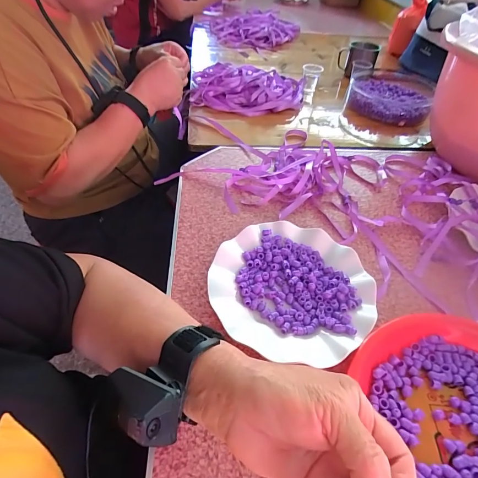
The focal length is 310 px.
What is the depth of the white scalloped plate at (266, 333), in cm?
36.1
